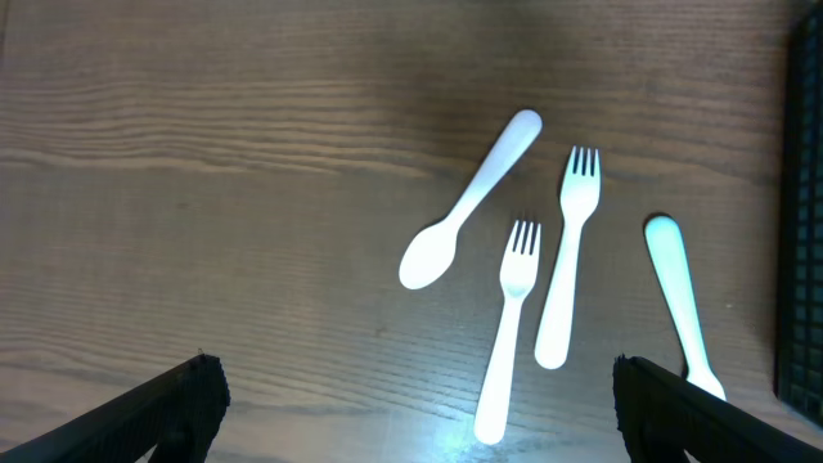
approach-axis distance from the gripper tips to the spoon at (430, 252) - 206 millimeters
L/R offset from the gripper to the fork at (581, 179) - right 120 millimeters
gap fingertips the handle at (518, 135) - 254 millimeters
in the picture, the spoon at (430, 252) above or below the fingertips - above
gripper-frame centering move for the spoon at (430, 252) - right 12 millimeters, then down 81 millimeters
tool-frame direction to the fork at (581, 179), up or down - down
